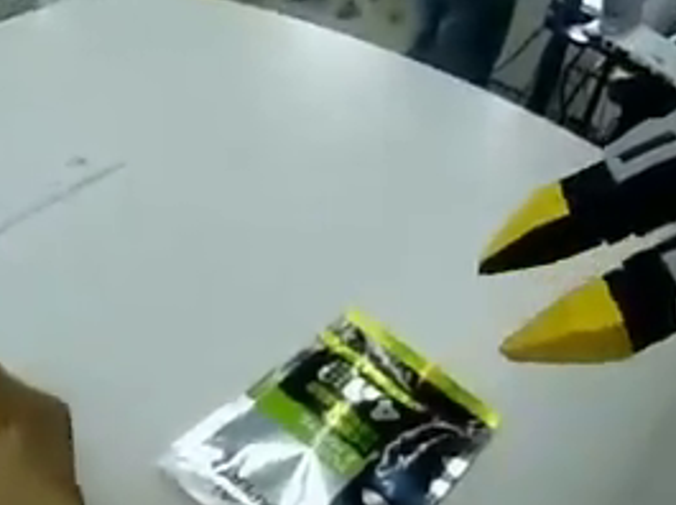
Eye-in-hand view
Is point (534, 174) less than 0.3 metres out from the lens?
No
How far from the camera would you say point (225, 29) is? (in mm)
756 millimetres
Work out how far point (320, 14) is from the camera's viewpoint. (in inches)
139.3 inches
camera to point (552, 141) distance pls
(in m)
0.610 metres
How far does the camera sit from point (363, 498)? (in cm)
25.2 centimetres
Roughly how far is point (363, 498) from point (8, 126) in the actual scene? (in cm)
50.9 centimetres
